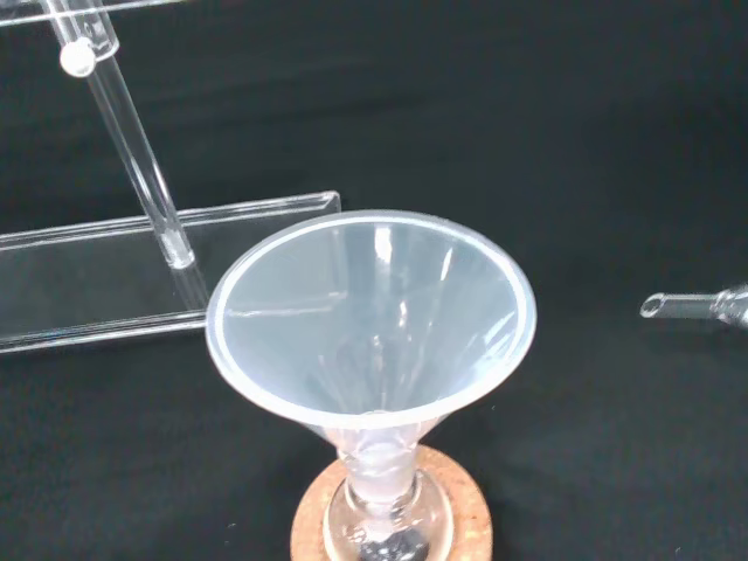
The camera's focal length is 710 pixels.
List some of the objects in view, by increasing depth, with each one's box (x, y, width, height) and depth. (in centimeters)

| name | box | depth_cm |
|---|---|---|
| clear glass tube | [88, 56, 107, 213] | 34.6 |
| clear glass tube | [639, 284, 109, 46] | 36.1 |
| clear acrylic stand | [0, 0, 340, 353] | 43.6 |

